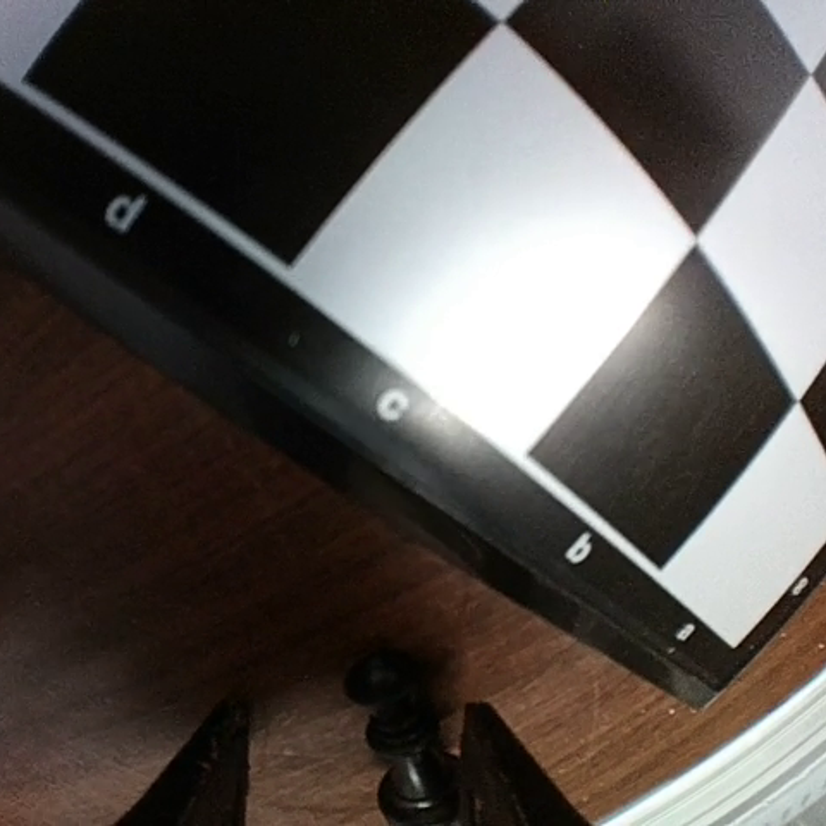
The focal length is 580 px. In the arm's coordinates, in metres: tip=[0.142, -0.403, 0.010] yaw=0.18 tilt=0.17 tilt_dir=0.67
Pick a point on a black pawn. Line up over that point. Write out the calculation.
Black pawn: pixel (420, 795)
Where the gripper would land: (355, 730)
Gap right in the image ≈ 0.010 m
Gap up in the image ≈ -0.008 m
Image right, in the arm's axes = (cos(yaw), sin(yaw)) = (cos(0.18), sin(0.18)) = (0.984, 0.179)
Image up, in the arm's axes = (-sin(yaw), cos(yaw)) = (-0.179, 0.984)
Move = gap right * image right + gap up * image up = 0.010 * (0.984, 0.179) + (-0.008) * (-0.179, 0.984) = (0.011, -0.006) m
New position = tip + move = (0.142, -0.403) + (0.011, -0.006) = (0.153, -0.409) m
Length of the move = sqrt(0.011^2 + (-0.006)^2) = 0.013 m
Lined up already (within 0.02 m)? 0.013 < 0.02, so yes
